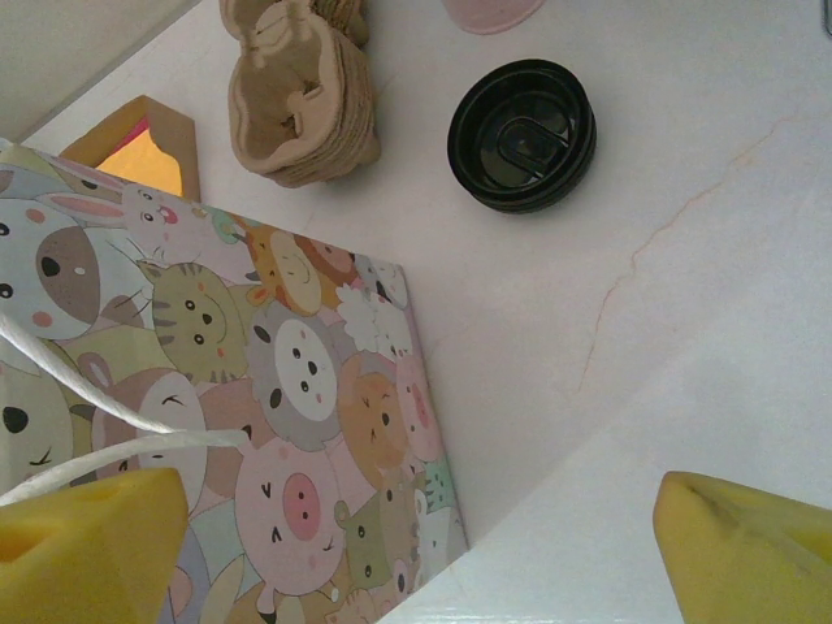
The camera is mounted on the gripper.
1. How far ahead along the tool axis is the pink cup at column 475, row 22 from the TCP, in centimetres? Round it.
Approx. 36 centimetres.
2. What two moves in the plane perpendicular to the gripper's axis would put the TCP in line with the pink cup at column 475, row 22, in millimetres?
Shift 40 millimetres to the right and 94 millimetres up.
